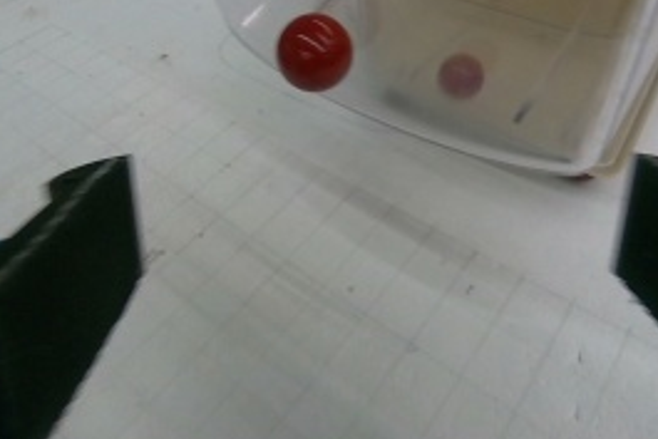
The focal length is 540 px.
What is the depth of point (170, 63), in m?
0.319
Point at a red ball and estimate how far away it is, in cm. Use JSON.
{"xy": [314, 50], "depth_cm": 11.7}
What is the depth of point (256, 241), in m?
0.222
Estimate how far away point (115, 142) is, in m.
0.273
